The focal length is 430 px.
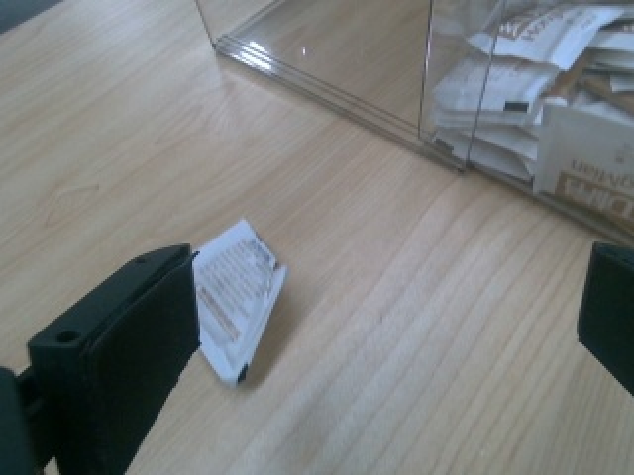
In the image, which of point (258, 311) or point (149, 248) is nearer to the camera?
point (258, 311)

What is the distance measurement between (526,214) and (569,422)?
89 millimetres

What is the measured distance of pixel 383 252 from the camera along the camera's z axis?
0.192 m

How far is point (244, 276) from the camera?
0.186m

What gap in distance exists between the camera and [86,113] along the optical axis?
0.878 ft

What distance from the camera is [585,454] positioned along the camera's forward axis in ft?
0.461

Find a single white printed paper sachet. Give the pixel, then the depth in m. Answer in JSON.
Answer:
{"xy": [234, 295], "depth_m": 0.181}

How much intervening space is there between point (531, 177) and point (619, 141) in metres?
0.043

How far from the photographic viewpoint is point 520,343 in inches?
6.41

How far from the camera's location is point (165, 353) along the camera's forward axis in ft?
0.272

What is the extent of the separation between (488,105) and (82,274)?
196 mm

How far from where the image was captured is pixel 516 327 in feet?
0.546

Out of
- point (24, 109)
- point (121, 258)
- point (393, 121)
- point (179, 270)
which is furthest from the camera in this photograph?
point (24, 109)

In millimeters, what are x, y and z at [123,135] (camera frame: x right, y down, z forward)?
(-110, -59, 253)

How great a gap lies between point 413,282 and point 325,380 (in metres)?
0.055

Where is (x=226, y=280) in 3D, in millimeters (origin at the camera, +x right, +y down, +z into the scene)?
(-38, 18, 187)

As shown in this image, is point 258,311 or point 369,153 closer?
point 258,311

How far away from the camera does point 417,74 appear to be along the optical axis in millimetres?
252
